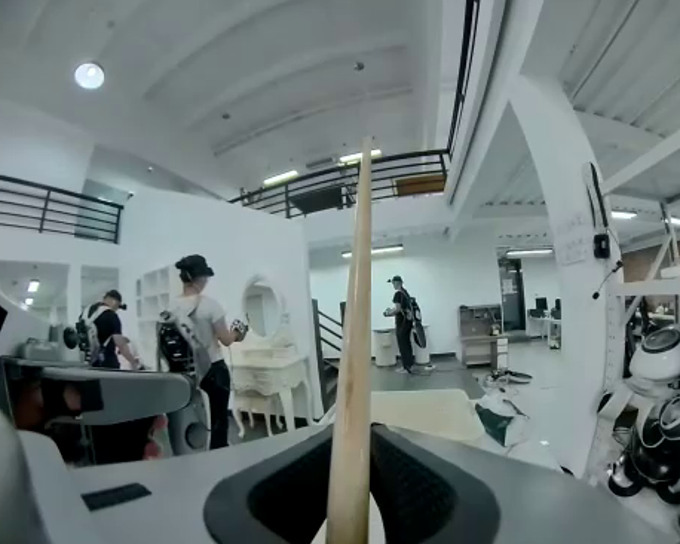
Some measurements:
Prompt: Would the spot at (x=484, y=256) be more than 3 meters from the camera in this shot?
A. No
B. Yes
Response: B.

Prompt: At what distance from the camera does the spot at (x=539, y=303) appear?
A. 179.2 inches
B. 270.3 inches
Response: A.

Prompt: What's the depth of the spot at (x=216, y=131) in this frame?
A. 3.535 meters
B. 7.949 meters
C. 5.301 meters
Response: C.

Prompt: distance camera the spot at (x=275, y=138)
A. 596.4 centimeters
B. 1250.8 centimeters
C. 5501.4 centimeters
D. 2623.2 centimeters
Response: A.

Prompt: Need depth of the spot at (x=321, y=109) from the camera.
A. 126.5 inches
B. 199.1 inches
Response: B.

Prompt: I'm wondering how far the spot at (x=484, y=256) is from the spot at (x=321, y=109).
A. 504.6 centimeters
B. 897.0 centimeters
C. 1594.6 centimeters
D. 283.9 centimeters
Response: A.

